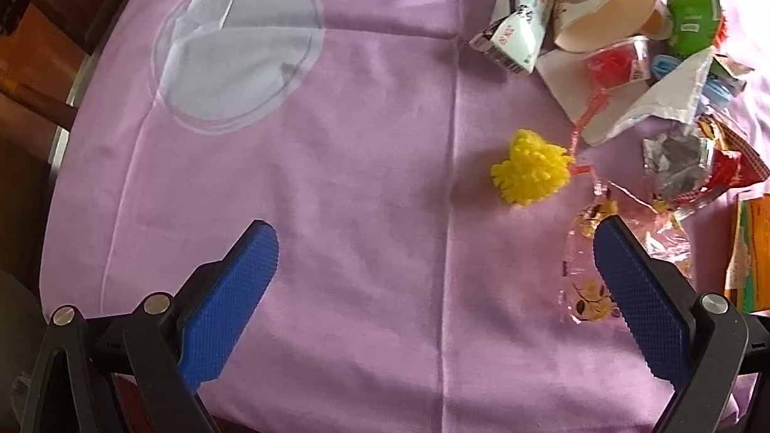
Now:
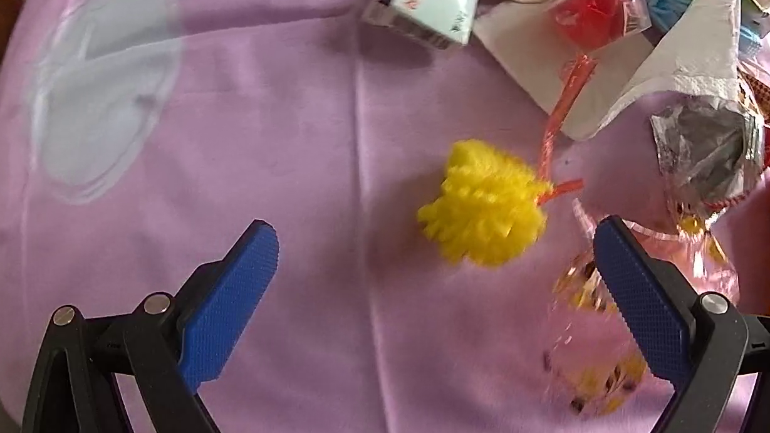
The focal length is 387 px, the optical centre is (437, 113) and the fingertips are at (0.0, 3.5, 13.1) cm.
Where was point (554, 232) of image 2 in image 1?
[571, 201]
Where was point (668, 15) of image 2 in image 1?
[664, 73]
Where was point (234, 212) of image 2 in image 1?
[358, 157]
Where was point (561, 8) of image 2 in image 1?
[592, 59]
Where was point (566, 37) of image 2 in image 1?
[593, 78]
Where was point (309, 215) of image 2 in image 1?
[413, 166]
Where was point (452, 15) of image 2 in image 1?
[525, 53]
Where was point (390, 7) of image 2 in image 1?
[489, 41]
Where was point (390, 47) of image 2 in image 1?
[479, 66]
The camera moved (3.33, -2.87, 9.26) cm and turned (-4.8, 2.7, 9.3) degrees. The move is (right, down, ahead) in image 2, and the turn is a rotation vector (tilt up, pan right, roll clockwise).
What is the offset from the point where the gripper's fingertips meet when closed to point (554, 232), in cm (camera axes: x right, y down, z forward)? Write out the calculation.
In image 1: (571, 201)
Lens distortion: small
Corrected for the turn = (571, 201) rotated by (4.8, -2.7, -9.3) degrees = (559, 146)
Parallax in y = 146 − 232 = -86 px
Pixels from centre = 146 − 113 = 33 px
Depth = (focal length × move down − pixels from centre × move ahead) ÷ parallax = (387 × (-2.87) − 33 × 9.26) ÷ (-86) = (-1110.69 − 305.58) ÷ (-86) = -1416.27 ÷ (-86) = 16.5 cm
Right of the camera ≈ 5.3 cm
Down from the camera ≈ 5.5 cm
From the fingertips = (right, down, depth) − fingertips = (5.3, 5.5, 16.5) − (0.0, 3.5, 13.1) = (5.3, 2.0, 3.4) cm
If I closed now, would that point be between the fingertips? no
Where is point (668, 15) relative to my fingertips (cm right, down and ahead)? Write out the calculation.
In image 1: (664, 73)
Lens distortion: too large to triangulate
Depth by eye ≈ 18.1 cm
Right of the camera ≈ 12.7 cm
Down from the camera ≈ -5.3 cm
From the fingertips = (right, down, depth) − fingertips = (12.7, -5.3, 18.1) − (0.0, 3.5, 13.1) = (12.7, -8.8, 5.0) cm
If I closed now, would that point be between the fingertips? no
